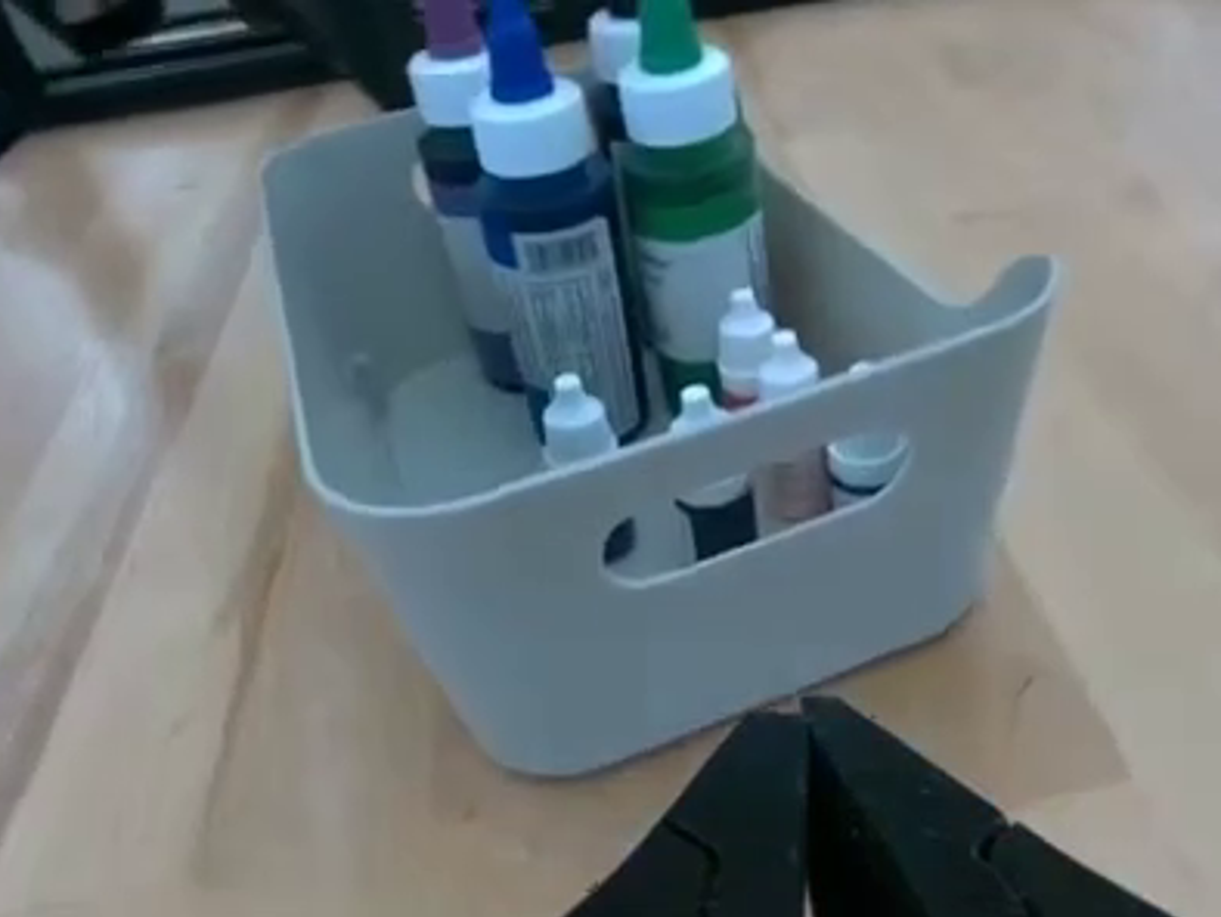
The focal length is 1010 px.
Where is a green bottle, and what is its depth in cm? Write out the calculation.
Location: (686, 156)
Endpoints: (626, 202), (756, 192)
Apparent size = sqrt((756 - 626)**2 + (202 - 192)**2) = 130 px
Physical size ~ 3.3 cm
Depth = focal length * physical size / apparent size = 1010 * 3.3 / 130 = 25.6 cm
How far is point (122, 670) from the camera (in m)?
0.251
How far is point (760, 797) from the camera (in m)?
0.080
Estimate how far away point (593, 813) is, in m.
0.204
